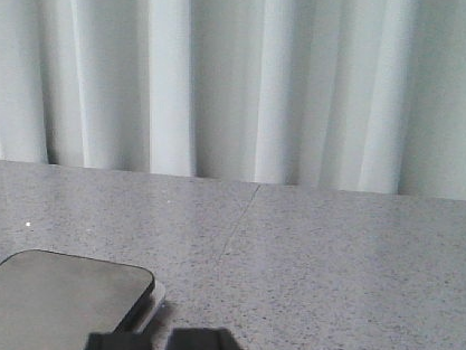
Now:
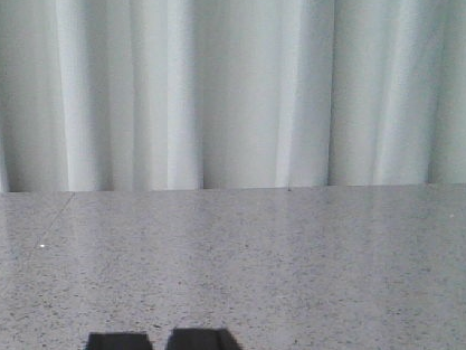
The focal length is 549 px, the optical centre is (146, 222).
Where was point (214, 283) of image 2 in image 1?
[409, 326]
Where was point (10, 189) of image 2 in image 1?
[197, 172]
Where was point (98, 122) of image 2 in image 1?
[293, 114]
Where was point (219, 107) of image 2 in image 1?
[432, 106]
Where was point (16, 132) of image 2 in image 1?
[208, 117]
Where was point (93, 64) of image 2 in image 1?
[295, 55]
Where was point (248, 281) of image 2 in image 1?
[449, 329]
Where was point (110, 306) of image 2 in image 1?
[299, 337]
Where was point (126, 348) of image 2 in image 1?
on the gripper
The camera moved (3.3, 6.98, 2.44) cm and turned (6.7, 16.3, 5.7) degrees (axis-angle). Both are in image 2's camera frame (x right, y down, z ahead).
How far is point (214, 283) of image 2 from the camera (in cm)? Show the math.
Same point in image 1: (409, 326)
Lens distortion: small
Without the rotation = (409, 326) rotated by (-6.7, -16.3, -5.7) degrees = (251, 364)
Shift in y = 364 - 283 = 81 px
Pixels from centre = 364 - 222 = 142 px
Depth = (focal length * move down - pixels from centre * move ahead) / shift = (549 * 6.98 - 142 * 2.44) / 81 = (3832.02 - 346.48) / 81 = 3485.54 / 81 = 43.0 cm
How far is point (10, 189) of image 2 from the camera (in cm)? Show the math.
Same point in image 1: (197, 172)
Lens distortion: small
Without the rotation = (197, 172) rotated by (-6.7, -16.3, -5.7) degrees = (37, 239)
Shift in y = 239 - 189 = 50 px
Pixels from centre = 239 - 222 = 17 px
Depth = (focal length * move down - pixels from centre * move ahead) / shift = (549 * 6.98 - 17 * 2.44) / 50 = (3832.02 - 41.48) / 50 = 3790.54 / 50 = 75.8 cm
